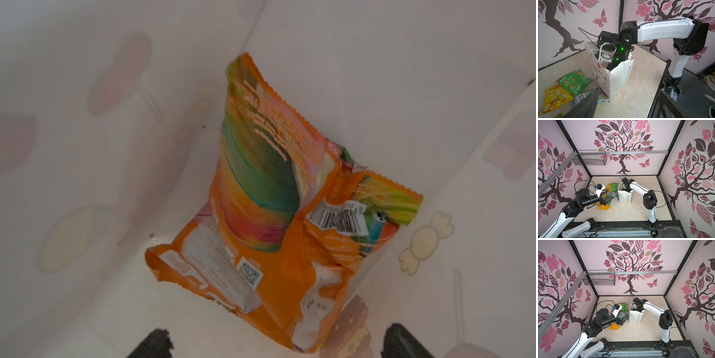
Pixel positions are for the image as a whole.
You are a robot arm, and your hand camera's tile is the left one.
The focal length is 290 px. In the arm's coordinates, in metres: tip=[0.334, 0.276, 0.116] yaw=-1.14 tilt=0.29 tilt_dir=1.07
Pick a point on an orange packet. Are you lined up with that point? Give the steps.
Orange packet: at (278, 222)
Going straight down, the gripper lands at: (288, 270)
Error right in the picture ≈ -0.006 m
Error up in the picture ≈ 0.020 m
Picture right, in the arm's axes = (cos(yaw), sin(yaw)) = (cos(-1.14), sin(-1.14)) = (0.418, -0.909)
Picture up, in the arm's axes = (-sin(yaw), cos(yaw)) = (0.909, 0.418)
Move = error right * picture right + error up * picture up = -0.006 * (0.418, -0.909) + 0.020 * (0.909, 0.418) = (0.016, 0.014) m
Goal = tip + move = (0.334, 0.276) + (0.016, 0.014) = (0.350, 0.290) m
Distance to move = sqrt(0.016^2 + 0.014^2) = 0.021 m
Lined up (within 0.02 m)? 0.021 >= 0.02, so no
